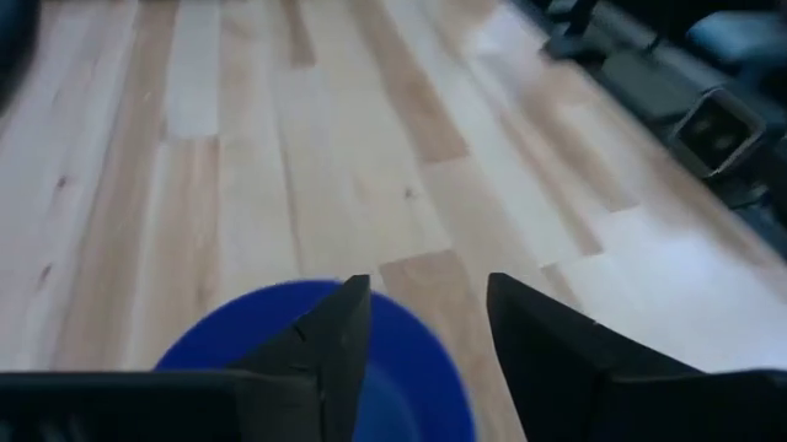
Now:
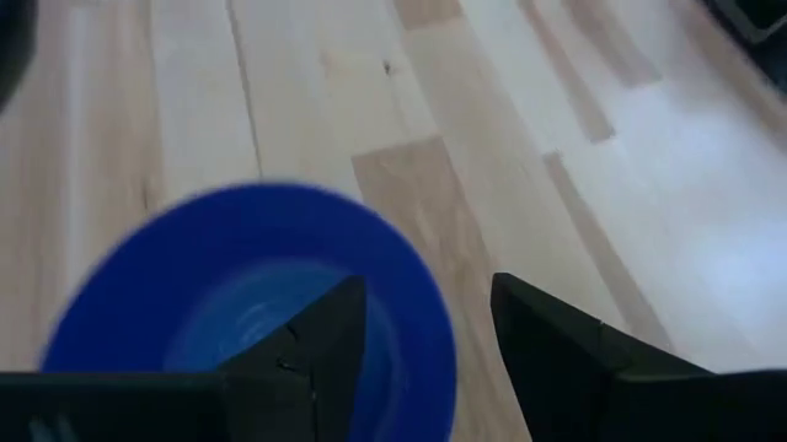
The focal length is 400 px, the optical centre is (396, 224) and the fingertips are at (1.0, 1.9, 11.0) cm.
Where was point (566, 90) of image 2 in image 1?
[558, 213]
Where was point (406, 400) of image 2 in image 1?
out of view
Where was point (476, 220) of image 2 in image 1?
[486, 319]
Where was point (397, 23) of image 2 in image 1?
[417, 159]
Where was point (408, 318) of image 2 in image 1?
[429, 402]
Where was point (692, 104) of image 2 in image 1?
[668, 227]
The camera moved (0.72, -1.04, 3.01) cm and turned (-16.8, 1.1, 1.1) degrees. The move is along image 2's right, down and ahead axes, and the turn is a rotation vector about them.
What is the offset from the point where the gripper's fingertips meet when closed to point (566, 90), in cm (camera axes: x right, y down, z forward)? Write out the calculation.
Same point in image 1: (558, 213)
Lens distortion: small, but the parallax is too slight for a reliable depth
Depth: about 21.3 cm
Right of the camera: about 9.2 cm
Down from the camera: about -7.2 cm
From the fingertips = (right, down, depth) - fingertips = (9.2, -7.2, 21.3) - (1.0, 1.9, 11.0) = (8.2, -9.1, 10.3) cm
Would the fingertips close on that exact spot? no
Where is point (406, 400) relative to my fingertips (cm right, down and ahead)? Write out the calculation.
Same point in image 1: out of view, so can't triangulate
Depth: about 14.1 cm
Right of the camera = (x - centre x) * depth / focal length = (406 - 396) * 14.1 / 400 = 0.4 cm
Down from the camera = (y - centre y) * depth / focal length = (400 - 224) * 14.1 / 400 = 6.2 cm
From the fingertips = (right, down, depth) - fingertips = (0.4, 6.2, 14.1) - (1.0, 1.9, 11.0) = (-0.6, 4.3, 3.1) cm
Would the fingertips close on that exact spot? no
